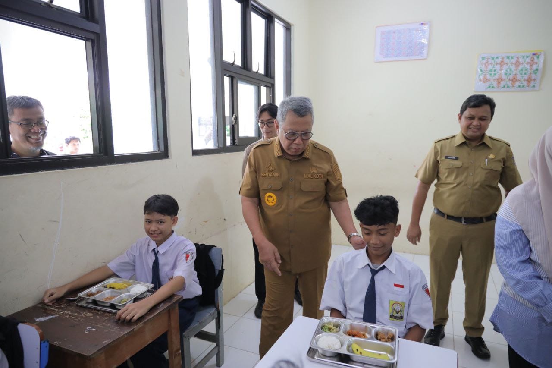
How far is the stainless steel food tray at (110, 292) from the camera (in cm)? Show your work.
Opposite edges: (76, 302), (153, 285)
True size ≈ 36.2 cm
Size in pixels = √((153 - 76)² + (302 - 285)²) = 79 px
Focal length ≈ 330 px
Distance = focal length × true size / size in pixels = 330 × 36.2 / 79 = 151.2 cm
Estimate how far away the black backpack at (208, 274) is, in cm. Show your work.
Opposite edges: (208, 244), (208, 305)
True size ≈ 35.3 cm
Size in pixels = 305 - 244 = 61 px
Distance = focal length × true size / size in pixels = 330 × 35.3 / 61 = 191.0 cm
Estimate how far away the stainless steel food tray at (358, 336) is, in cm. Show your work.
Opposite edges: (311, 339), (398, 355)
True size ≈ 28.2 cm
Size in pixels = √((398 - 311)² + (355 - 339)²) = 88 px
Distance = focal length × true size / size in pixels = 330 × 28.2 / 88 = 105.8 cm
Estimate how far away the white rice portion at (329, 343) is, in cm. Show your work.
Opposite edges: (317, 341), (341, 345)
True size ≈ 7.9 cm
Size in pixels = √((341 - 317)² + (345 - 341)²) = 24 px
Distance = focal length × true size / size in pixels = 330 × 7.9 / 24 = 108.6 cm
